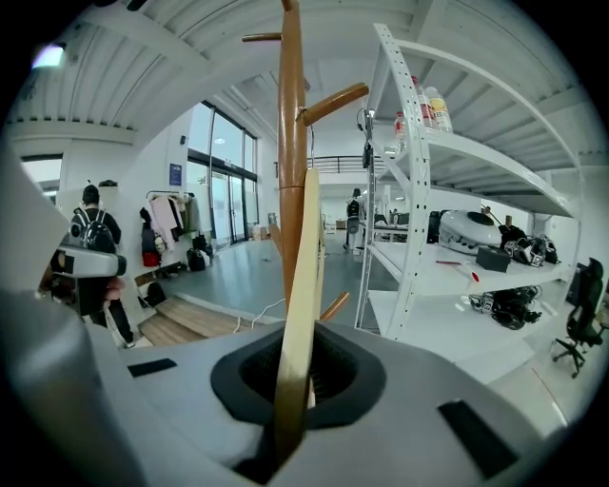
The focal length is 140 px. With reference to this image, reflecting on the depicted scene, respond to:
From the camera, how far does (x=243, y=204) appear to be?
4640mm

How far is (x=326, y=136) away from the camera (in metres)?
4.360

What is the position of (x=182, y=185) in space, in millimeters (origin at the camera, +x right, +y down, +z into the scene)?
(-2478, -1276, 2239)

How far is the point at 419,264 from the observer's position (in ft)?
1.082

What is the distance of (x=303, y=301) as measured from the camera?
0.278 feet

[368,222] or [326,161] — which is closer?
[368,222]

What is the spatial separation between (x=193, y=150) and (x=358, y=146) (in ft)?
16.420

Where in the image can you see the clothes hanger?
(304, 286)

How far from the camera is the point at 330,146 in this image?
4486mm

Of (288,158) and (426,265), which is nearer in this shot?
(288,158)

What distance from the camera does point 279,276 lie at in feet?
7.262

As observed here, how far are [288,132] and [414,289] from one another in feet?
1.528

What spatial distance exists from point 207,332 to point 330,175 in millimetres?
5512

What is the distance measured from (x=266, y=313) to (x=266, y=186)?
16.567 ft

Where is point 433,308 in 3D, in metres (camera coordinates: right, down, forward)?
(0.822, 0.388, 0.694)

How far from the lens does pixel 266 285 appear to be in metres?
1.904

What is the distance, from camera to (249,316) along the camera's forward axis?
1.310m

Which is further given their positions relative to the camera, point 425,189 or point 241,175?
point 241,175

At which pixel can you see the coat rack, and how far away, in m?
(290,143), 0.131 m
